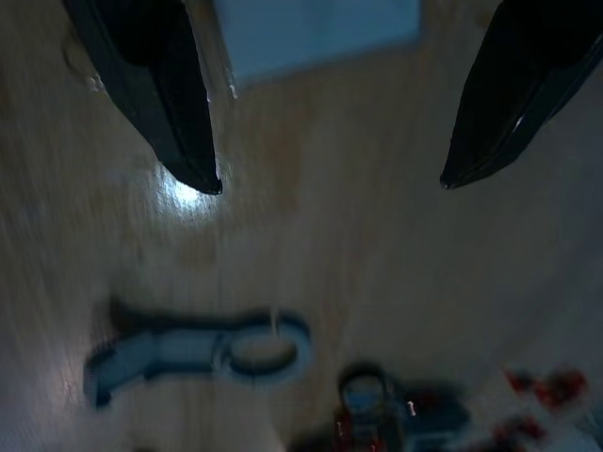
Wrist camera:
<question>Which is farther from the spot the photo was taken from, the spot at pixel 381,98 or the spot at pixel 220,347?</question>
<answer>spot at pixel 220,347</answer>
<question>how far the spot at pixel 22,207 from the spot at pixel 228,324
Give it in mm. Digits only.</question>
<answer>129</answer>
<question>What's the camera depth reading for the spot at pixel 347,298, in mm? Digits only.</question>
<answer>250</answer>
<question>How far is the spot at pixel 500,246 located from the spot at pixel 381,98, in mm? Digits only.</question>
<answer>142</answer>
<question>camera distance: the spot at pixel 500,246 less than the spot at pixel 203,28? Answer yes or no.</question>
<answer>No</answer>
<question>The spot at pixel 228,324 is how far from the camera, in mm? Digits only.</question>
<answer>241</answer>
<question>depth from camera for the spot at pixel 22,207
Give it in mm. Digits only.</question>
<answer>171</answer>
